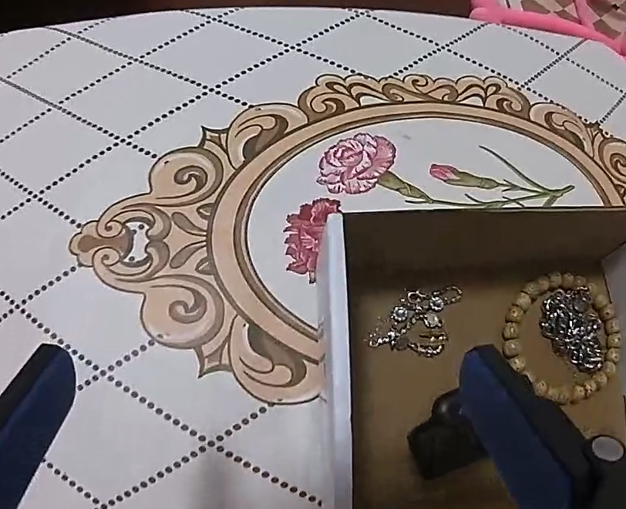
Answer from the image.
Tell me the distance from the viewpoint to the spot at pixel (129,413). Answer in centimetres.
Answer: Maybe 20.6 cm.
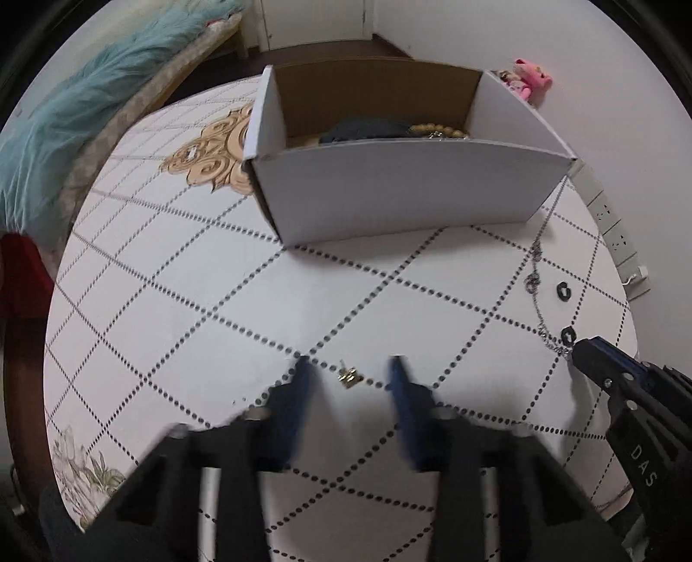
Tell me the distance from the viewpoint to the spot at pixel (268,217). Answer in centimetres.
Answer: Maybe 12.6 cm.
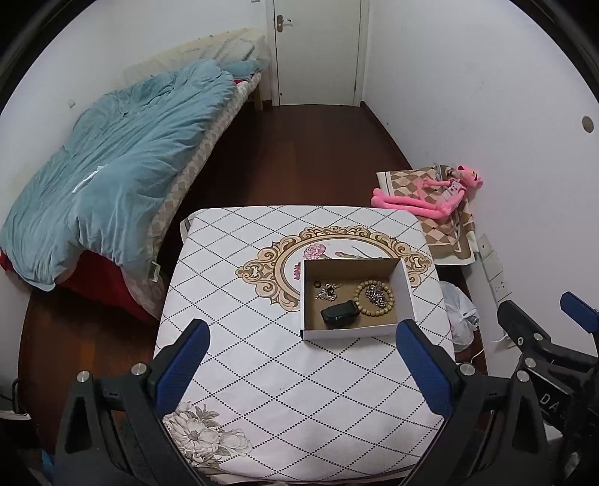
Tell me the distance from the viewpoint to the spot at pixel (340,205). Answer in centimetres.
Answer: Maybe 120.1 cm.
